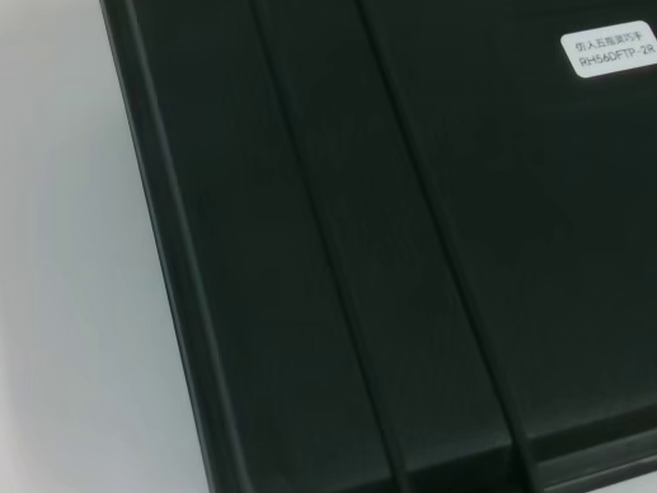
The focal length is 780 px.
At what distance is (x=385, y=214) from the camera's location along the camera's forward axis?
0.187 metres

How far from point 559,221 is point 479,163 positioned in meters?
0.024

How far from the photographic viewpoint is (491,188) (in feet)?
0.636

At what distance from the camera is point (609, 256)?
19.1 centimetres

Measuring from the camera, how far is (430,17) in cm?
21.3

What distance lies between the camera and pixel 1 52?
1.011 ft

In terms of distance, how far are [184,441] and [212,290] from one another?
0.363 ft

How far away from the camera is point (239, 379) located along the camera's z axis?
16.8 centimetres

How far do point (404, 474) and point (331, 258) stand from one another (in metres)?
0.051

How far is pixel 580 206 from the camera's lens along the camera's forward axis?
19.5 cm

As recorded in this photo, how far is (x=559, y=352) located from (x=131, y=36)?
0.433 ft

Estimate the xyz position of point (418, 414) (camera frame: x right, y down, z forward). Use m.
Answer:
(0.019, 0.036, 0.168)

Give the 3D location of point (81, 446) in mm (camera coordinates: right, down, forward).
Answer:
(-83, 68, 260)

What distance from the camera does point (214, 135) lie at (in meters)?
0.191

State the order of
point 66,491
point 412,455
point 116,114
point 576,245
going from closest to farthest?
1. point 412,455
2. point 576,245
3. point 66,491
4. point 116,114

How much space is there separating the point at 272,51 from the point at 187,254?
61 millimetres

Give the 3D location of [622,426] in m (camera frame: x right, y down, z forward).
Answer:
(0.065, 0.040, 0.178)

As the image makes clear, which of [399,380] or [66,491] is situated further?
[66,491]

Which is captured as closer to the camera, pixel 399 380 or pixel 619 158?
pixel 399 380

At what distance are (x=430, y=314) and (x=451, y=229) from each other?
0.075ft

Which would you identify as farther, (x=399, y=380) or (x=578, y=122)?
(x=578, y=122)

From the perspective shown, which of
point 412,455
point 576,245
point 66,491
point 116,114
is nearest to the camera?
point 412,455

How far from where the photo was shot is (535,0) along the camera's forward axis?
22.0 centimetres
